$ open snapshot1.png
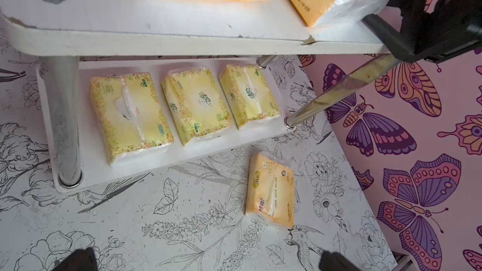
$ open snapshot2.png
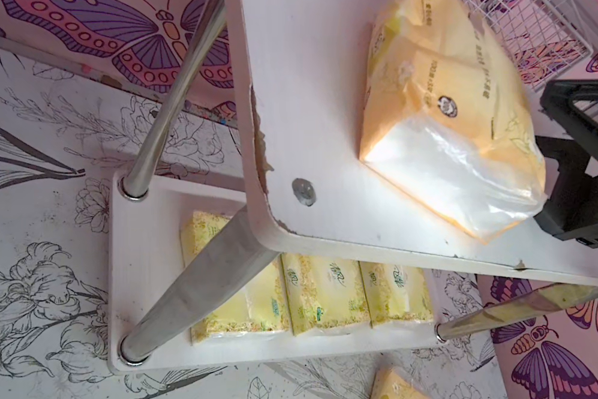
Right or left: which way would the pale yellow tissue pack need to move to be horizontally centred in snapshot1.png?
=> right
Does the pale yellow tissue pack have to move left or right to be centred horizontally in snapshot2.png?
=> left
